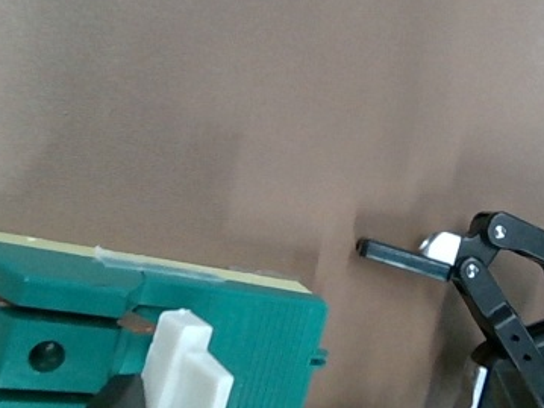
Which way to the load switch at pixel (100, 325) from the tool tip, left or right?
Left, no doubt.
